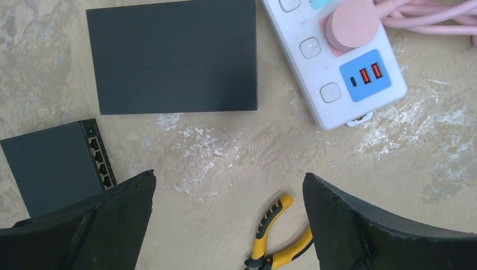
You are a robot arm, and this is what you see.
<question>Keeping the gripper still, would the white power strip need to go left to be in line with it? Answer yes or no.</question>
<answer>yes</answer>
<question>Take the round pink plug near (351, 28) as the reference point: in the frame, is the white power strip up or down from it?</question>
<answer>down</answer>
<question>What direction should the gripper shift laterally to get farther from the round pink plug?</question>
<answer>left</answer>
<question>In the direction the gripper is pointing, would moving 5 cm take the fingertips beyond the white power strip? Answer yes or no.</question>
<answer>no</answer>
